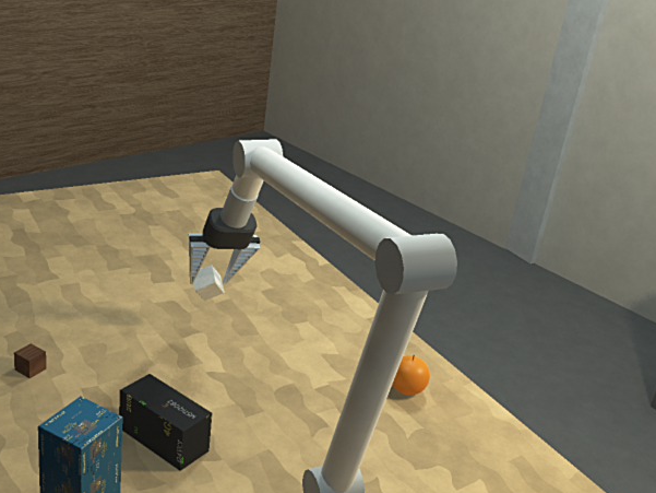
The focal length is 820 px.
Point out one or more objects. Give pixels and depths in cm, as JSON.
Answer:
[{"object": "cube", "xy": [30, 361], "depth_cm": 134.0}, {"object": "box", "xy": [165, 421], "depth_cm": 119.8}]

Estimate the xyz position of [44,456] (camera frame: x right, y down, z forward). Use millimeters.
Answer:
(-346, 256, 993)

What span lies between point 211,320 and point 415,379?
1.370 feet

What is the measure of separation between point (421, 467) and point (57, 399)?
1.943ft

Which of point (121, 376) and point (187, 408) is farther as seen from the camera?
point (121, 376)

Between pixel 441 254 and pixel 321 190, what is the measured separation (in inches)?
9.76

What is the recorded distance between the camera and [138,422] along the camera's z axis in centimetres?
124.0

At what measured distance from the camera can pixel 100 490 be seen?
102.3 cm

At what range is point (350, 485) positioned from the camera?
104.0cm

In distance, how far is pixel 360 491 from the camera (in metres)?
1.049

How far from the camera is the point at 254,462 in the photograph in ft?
4.110

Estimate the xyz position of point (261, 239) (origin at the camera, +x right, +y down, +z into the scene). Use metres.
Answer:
(-0.156, -0.015, 1.925)

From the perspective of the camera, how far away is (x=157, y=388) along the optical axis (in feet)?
4.129

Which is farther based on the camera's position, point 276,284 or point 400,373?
point 276,284

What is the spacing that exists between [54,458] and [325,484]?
0.334 metres

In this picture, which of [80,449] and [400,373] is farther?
[400,373]

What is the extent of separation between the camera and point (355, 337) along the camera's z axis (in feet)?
5.271

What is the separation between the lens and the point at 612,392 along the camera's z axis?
2792mm
